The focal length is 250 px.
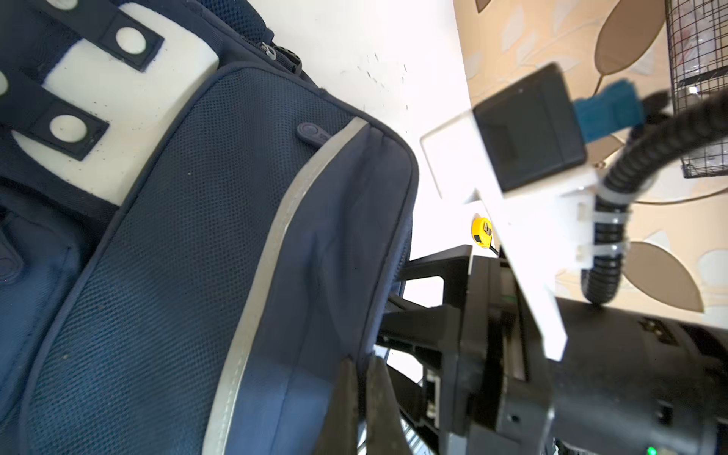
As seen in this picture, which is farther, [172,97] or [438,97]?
[438,97]

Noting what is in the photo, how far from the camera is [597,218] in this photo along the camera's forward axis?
9.5 centimetres

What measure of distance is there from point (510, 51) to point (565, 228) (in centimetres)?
66.0

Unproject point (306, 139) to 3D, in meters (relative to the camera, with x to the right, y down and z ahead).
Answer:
(-0.037, -0.053, 0.165)

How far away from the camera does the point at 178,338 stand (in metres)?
0.124

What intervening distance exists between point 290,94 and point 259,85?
19 millimetres

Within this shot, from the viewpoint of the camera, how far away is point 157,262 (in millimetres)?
129

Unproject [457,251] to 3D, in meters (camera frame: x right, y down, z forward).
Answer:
(0.062, 0.015, 0.166)

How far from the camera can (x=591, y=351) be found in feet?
0.333

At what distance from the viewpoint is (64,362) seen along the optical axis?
11.2cm

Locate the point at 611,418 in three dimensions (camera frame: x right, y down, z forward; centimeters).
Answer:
(9.5, 6.9, 9.7)

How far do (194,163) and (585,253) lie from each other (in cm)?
19.5

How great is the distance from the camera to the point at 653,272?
1.624 ft

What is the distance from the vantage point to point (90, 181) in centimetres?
13.5

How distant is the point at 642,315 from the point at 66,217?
27.4cm

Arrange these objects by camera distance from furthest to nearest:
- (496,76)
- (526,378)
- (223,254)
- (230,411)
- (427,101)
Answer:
(496,76) > (427,101) > (223,254) > (230,411) > (526,378)

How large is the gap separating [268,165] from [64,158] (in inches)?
3.93

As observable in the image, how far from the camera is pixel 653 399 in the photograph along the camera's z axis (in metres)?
0.092

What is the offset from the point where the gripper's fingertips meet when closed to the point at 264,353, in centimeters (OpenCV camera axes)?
(-4.7, 0.5, 2.7)

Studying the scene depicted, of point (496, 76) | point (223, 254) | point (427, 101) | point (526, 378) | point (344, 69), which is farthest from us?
point (496, 76)

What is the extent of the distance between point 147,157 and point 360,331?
156 millimetres

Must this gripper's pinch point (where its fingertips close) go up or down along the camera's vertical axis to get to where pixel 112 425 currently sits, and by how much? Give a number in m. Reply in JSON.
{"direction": "down", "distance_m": 0.035}

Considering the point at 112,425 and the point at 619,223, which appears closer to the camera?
the point at 619,223

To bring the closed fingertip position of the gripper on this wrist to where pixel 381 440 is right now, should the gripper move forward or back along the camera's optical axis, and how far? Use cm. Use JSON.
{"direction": "back", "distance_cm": 3.5}

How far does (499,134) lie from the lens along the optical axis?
9.3cm

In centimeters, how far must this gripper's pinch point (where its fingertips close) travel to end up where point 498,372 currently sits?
5.3

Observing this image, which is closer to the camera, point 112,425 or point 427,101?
point 112,425
